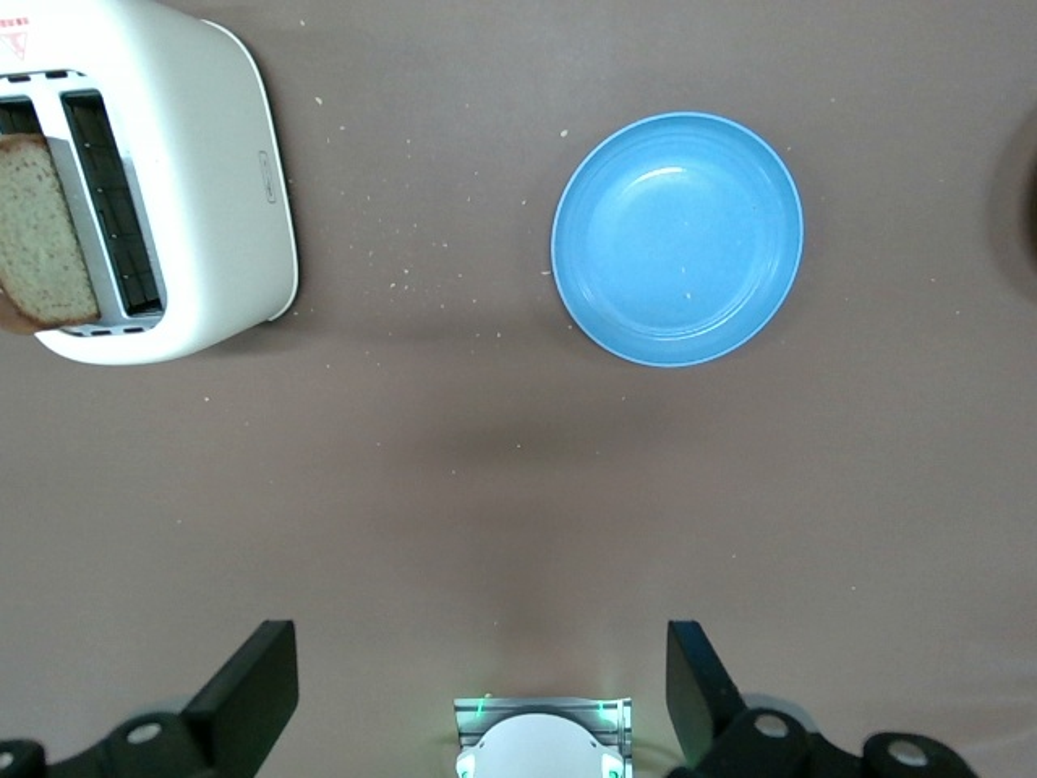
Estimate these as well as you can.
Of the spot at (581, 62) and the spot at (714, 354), the spot at (714, 354) is higher.
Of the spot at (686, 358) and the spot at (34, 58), the spot at (34, 58) is higher.
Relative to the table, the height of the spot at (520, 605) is 0 mm.
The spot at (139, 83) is 161 mm above the table.
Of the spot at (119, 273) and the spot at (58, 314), the spot at (58, 314) is higher.
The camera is 539 mm above the table.
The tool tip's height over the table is 406 mm.
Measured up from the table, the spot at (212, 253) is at 143 mm.
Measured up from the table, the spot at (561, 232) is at 20 mm.
